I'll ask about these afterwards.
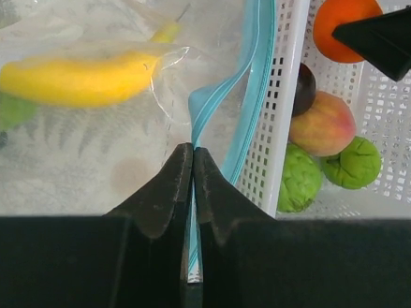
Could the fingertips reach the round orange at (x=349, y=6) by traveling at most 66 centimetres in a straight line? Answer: Yes.
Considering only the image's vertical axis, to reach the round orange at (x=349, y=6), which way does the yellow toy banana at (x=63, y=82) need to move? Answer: Up.
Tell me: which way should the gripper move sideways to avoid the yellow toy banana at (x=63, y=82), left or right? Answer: Right.
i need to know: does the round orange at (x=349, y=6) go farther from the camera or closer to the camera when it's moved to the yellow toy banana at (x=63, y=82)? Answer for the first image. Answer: Closer.
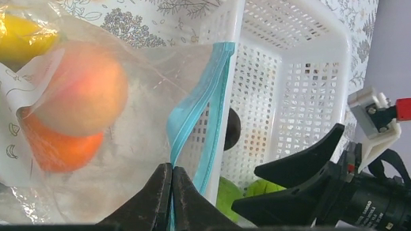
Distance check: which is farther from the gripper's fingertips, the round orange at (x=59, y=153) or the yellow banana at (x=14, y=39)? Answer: The yellow banana.
